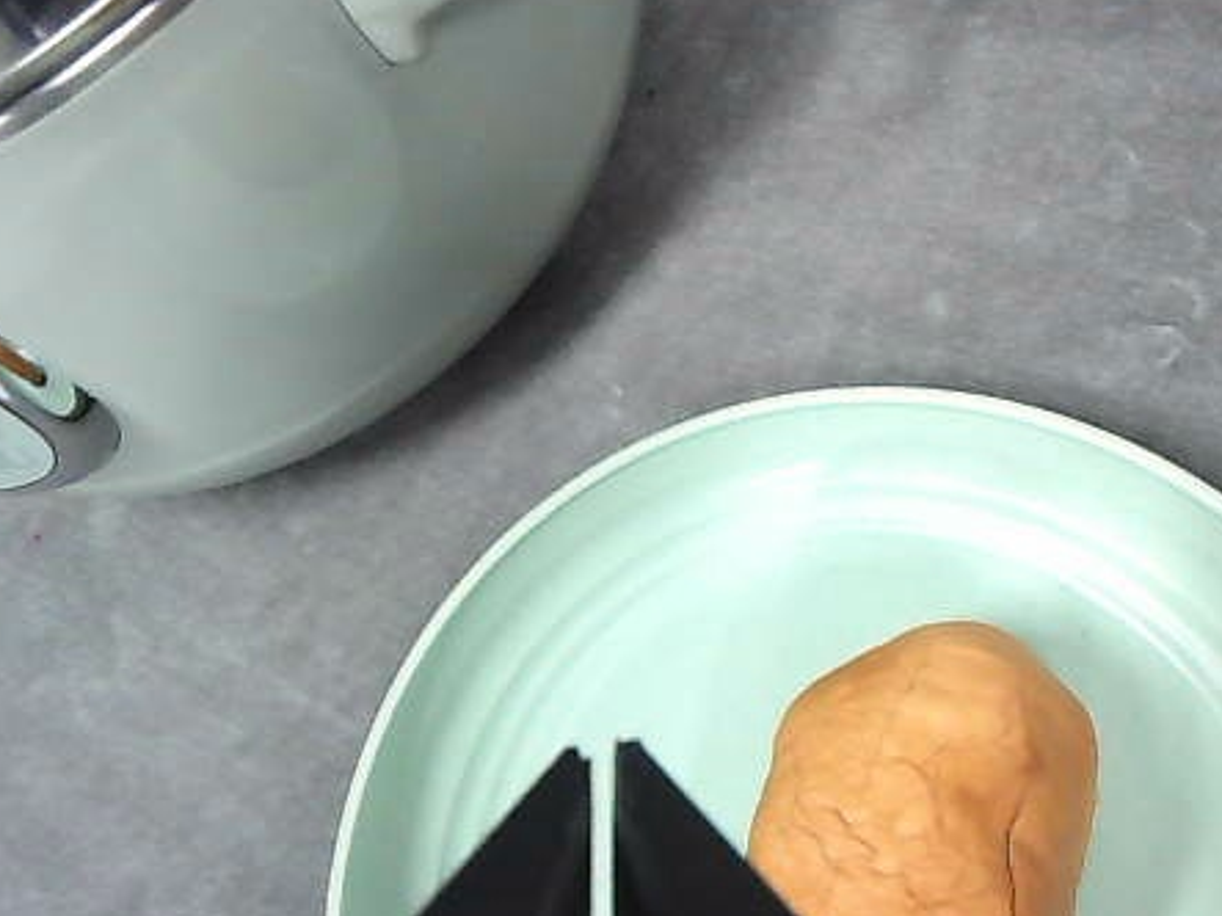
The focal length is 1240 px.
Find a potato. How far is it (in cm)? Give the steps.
Position in the image: (925, 809)
Edges: (763, 795), (1077, 881)
Size in pixels = √((1077 − 763)² + (881 − 795)²) = 326 px
Actual size ≈ 4.9 cm
Distance from the camera = focal length × actual size ÷ size in pixels = 1240 × 4.9 ÷ 326 = 18.6 cm
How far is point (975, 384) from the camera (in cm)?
27.8
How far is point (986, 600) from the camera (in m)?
0.252
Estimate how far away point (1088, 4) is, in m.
0.308
